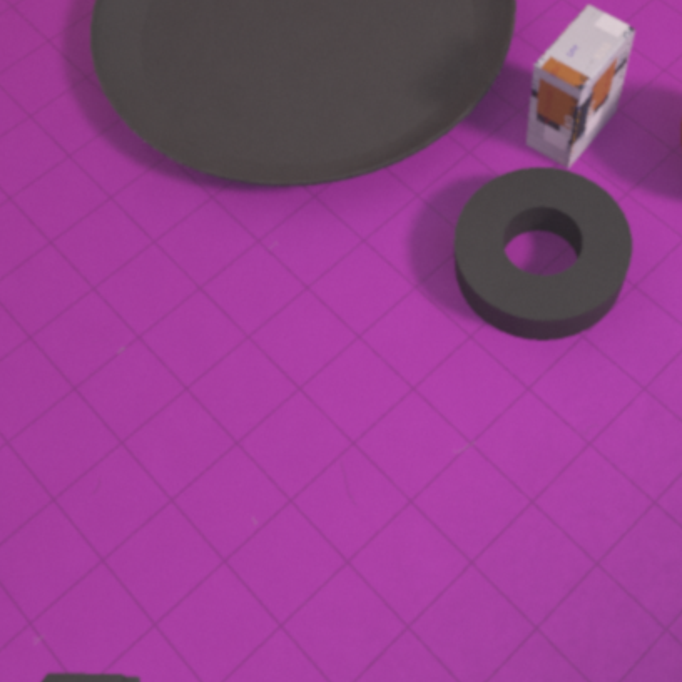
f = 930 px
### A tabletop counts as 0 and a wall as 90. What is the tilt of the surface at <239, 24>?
0°

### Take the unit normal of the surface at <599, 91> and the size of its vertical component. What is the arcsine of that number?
0°

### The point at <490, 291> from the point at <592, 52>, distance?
10.4 centimetres

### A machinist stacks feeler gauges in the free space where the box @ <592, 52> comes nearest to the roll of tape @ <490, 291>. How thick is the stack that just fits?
1.4 centimetres

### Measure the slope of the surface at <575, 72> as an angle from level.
1°

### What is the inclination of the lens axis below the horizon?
64°

